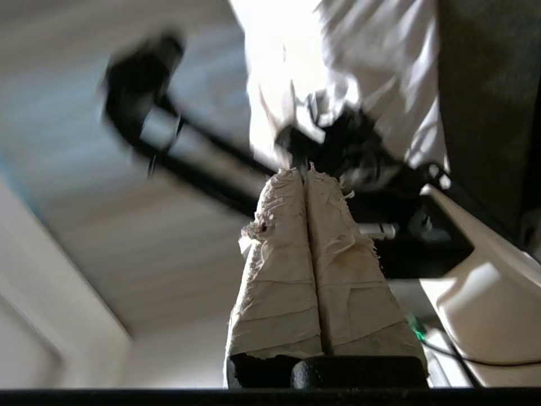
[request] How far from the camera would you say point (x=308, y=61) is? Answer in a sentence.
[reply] That's 754 millimeters.
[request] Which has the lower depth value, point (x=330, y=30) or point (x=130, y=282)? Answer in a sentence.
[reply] The closer one is point (x=330, y=30).
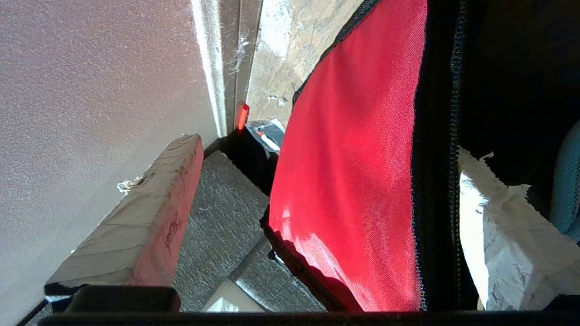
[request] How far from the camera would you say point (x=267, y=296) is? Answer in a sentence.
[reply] That's 753 millimeters.
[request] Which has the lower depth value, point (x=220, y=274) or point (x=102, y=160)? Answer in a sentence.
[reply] The closer one is point (x=102, y=160).
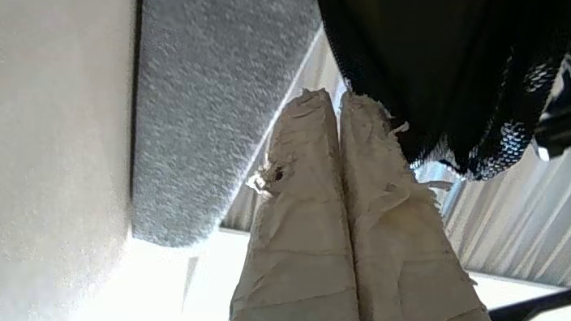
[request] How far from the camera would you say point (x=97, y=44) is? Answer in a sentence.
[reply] That's 656 millimeters.
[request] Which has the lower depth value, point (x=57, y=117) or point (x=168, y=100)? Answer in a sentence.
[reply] The closer one is point (x=57, y=117).
